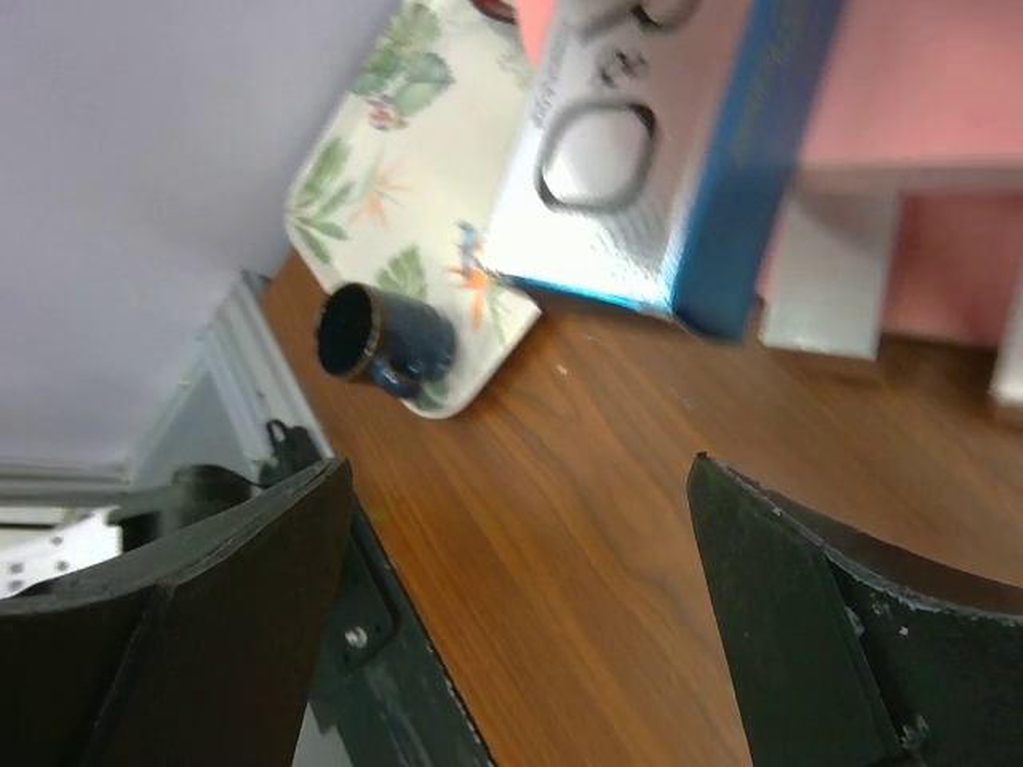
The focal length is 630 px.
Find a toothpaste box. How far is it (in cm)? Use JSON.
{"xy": [656, 155], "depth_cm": 11.8}
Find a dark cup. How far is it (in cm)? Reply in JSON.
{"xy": [386, 339], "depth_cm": 38.5}
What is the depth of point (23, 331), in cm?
54.8
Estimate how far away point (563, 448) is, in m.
0.391
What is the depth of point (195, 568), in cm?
8.3
